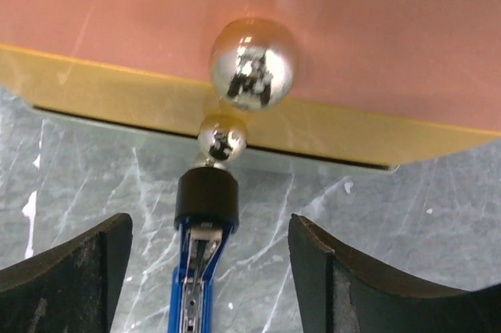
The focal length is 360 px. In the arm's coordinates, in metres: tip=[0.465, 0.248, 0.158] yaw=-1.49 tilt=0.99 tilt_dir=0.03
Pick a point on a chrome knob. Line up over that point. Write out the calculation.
Chrome knob: at (252, 62)
Spot straight below the gripper: (208, 225)
Gap right in the picture ≈ 0.008 m
Gap up in the picture ≈ 0.039 m
Picture right, in the arm's axes = (cos(yaw), sin(yaw)) = (cos(-1.49), sin(-1.49)) = (0.081, -0.997)
Picture up, in the arm's axes = (-sin(yaw), cos(yaw)) = (0.997, 0.081)
Move = gap right × picture right + gap up × picture up = 0.008 × (0.081, -0.997) + 0.039 × (0.997, 0.081) = (0.040, -0.005) m
Goal = tip + move = (0.465, 0.248) + (0.040, -0.005) = (0.505, 0.243) m
Distance to move = √(0.040² + (-0.005)²) = 0.040 m
Lined up before the move (within 0.02 m)? 0.040 ≥ 0.02, so no
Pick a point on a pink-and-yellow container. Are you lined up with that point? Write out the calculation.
Pink-and-yellow container: at (114, 75)
Spot straight below the gripper: (208, 225)
Gap right in the picture ≈ -0.036 m
Gap up in the picture ≈ 0.055 m
Picture right, in the arm's axes = (cos(yaw), sin(yaw)) = (cos(-1.49), sin(-1.49)) = (0.081, -0.997)
Picture up, in the arm's axes = (-sin(yaw), cos(yaw)) = (0.997, 0.081)
Move = gap right × picture right + gap up × picture up = -0.036 × (0.081, -0.997) + 0.055 × (0.997, 0.081) = (0.052, 0.040) m
Goal = tip + move = (0.465, 0.248) + (0.052, 0.040) = (0.517, 0.288) m
Distance to move = √(0.052² + 0.040²) = 0.066 m
Lined up (within 0.02 m)? 0.066 ≥ 0.02, so no
